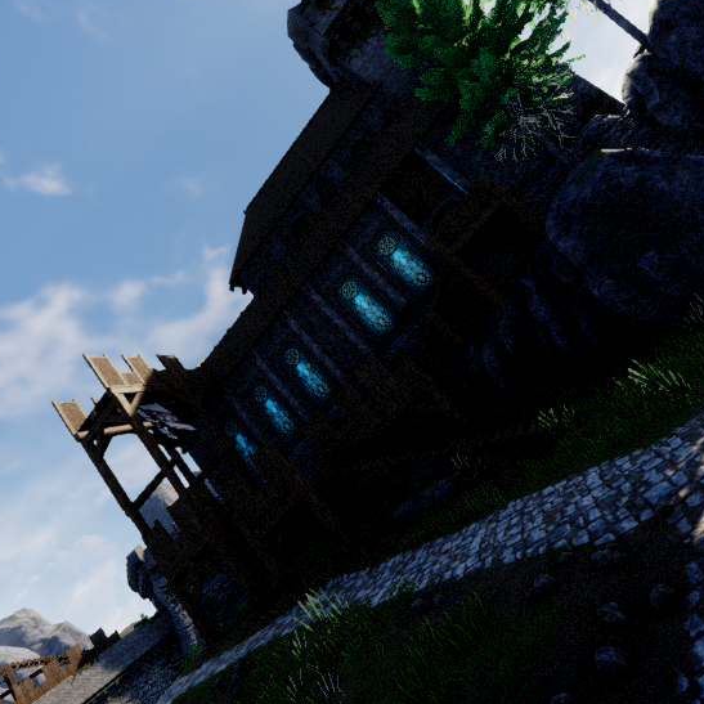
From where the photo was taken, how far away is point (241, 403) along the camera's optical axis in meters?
24.5

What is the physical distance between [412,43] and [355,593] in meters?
20.7

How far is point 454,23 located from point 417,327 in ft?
40.1

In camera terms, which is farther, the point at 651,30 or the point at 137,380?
the point at 137,380

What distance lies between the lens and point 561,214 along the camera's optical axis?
14.1 metres

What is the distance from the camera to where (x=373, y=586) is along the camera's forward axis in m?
10.8

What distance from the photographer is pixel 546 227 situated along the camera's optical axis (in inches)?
584

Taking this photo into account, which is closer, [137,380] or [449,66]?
[449,66]

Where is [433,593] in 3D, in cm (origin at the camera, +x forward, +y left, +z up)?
(798, -160, -477)

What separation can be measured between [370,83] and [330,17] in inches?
188

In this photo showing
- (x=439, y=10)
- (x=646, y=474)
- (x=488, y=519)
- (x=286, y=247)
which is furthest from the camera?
(x=286, y=247)

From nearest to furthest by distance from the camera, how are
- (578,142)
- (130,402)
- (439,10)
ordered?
1. (439,10)
2. (578,142)
3. (130,402)

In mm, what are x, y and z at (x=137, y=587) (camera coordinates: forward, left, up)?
(50717, 25935, -28555)

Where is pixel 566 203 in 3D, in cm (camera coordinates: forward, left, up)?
(1379, -734, 503)

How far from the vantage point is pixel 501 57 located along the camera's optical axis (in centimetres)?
1663

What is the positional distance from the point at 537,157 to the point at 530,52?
4.28m

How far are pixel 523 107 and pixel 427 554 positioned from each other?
17216 millimetres

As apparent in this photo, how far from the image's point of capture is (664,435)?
7.55 meters

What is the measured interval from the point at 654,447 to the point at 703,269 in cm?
794

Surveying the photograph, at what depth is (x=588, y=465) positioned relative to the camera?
29.0ft

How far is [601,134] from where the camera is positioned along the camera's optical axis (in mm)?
16699

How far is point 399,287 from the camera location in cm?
2083

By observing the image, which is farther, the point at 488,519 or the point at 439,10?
the point at 439,10
